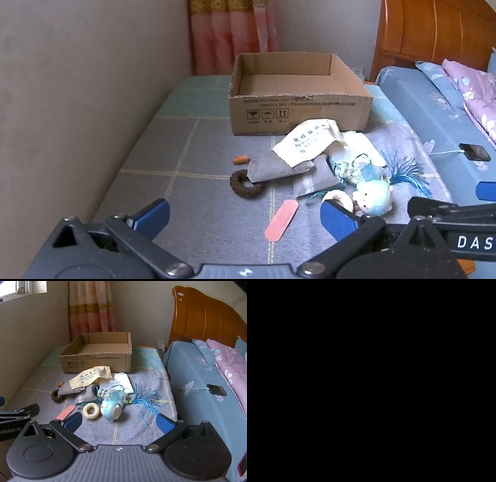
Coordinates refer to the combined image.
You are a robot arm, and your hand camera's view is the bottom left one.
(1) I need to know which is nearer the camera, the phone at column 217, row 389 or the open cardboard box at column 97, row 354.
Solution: Looks like the open cardboard box.
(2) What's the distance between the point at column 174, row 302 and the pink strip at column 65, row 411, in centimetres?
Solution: Roughly 134.1 centimetres.
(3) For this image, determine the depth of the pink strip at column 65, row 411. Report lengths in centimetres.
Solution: Roughly 28.7 centimetres.
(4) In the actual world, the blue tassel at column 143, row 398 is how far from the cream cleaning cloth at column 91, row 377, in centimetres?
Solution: Approximately 16.5 centimetres.
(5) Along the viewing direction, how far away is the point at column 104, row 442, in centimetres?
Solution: It's about 23.3 centimetres away.
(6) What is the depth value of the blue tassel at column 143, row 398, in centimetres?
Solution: The depth is 32.0 centimetres.
